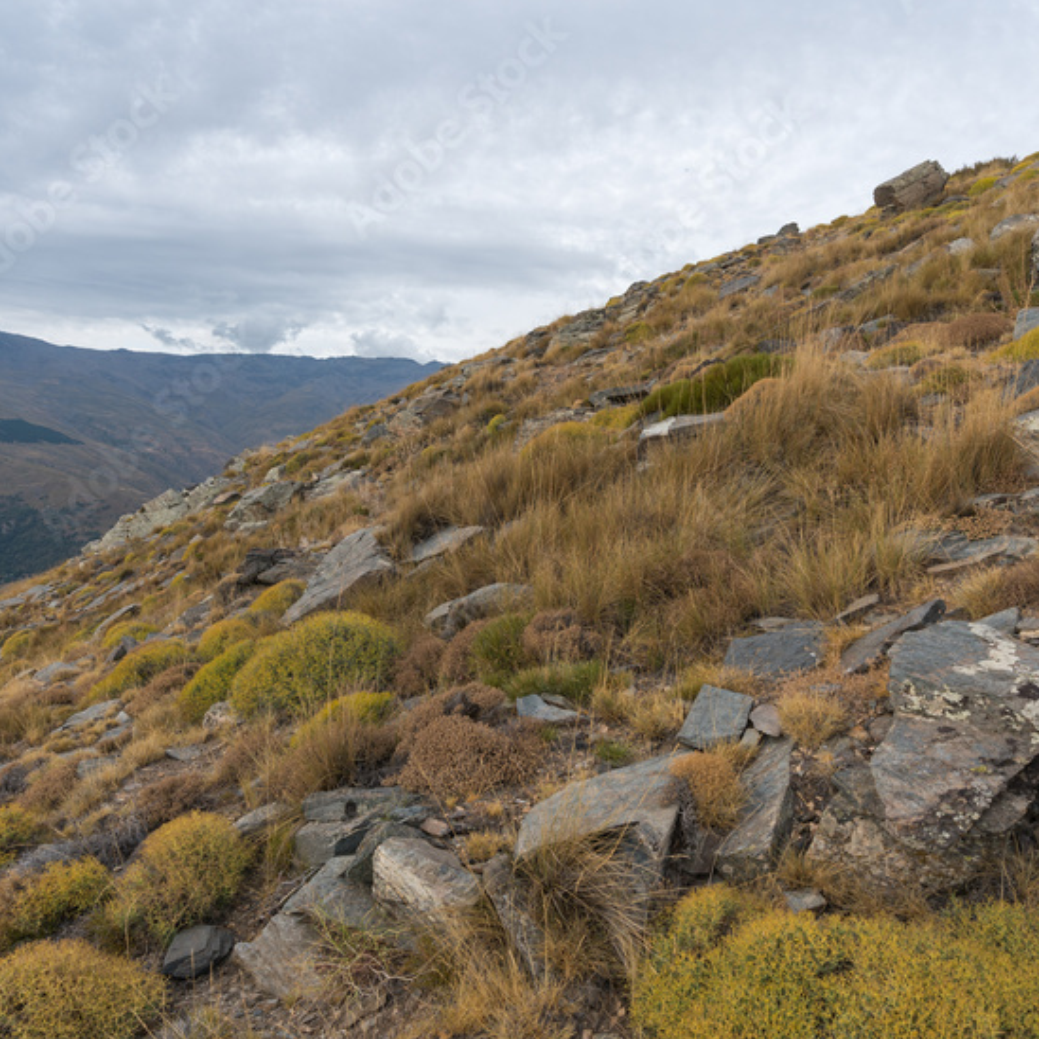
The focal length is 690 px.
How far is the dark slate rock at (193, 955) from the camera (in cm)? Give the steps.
Endpoints: (161, 967), (234, 938)
Real span ~ 37.2 cm
Span in the image = sqrt((234 - 161)**2 + (967 - 938)**2) = 79 px
Distance = focal length * real span / span in the image = 690 * 37.2 / 79 = 324.9 cm
